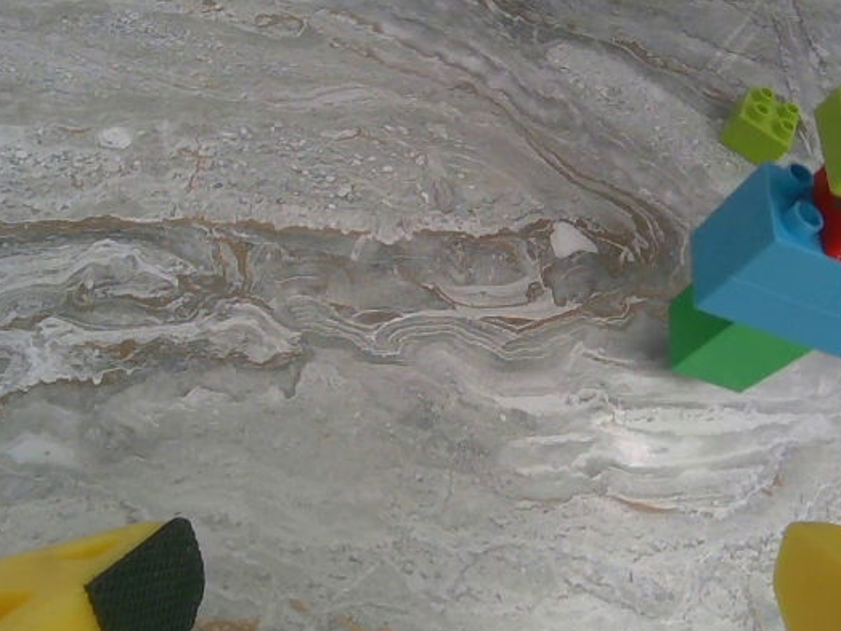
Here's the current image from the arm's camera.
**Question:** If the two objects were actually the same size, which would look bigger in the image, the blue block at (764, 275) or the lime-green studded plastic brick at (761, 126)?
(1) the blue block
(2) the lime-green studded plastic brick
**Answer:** 1

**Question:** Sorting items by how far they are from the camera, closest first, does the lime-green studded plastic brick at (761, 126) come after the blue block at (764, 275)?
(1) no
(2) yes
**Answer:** 2

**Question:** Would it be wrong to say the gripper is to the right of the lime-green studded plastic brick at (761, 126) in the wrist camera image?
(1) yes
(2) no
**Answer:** 1

